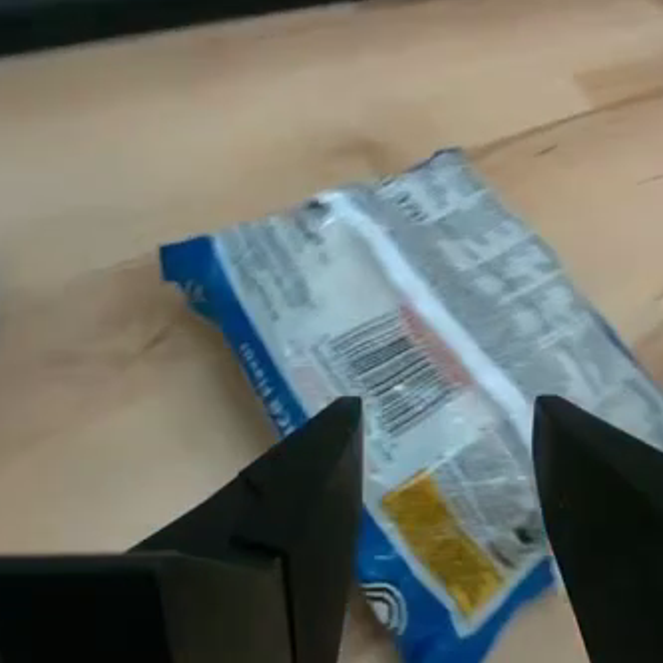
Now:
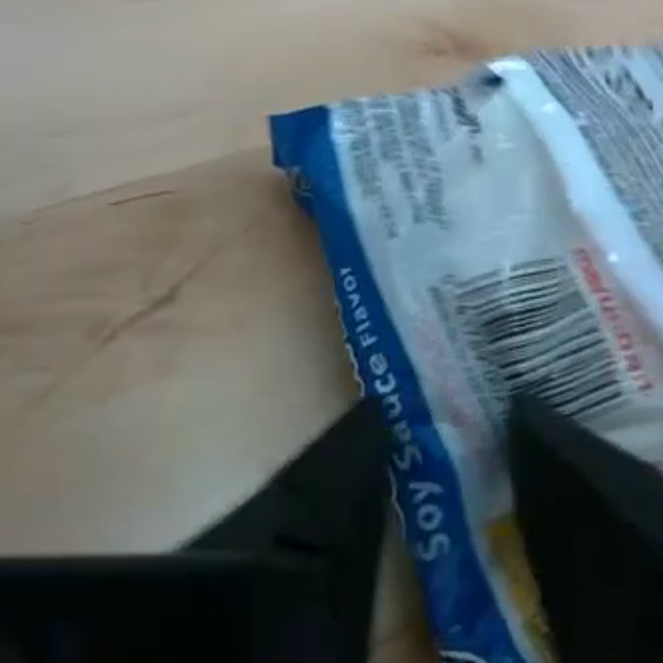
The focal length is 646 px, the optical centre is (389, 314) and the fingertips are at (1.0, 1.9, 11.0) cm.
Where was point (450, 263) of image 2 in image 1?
[320, 330]
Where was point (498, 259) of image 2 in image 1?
[352, 322]
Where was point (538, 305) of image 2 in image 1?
[382, 347]
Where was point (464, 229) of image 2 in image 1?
[325, 307]
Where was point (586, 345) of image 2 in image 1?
[419, 368]
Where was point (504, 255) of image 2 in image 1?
[355, 319]
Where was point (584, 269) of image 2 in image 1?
[407, 321]
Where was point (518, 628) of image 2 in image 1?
[413, 560]
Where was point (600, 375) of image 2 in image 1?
[431, 385]
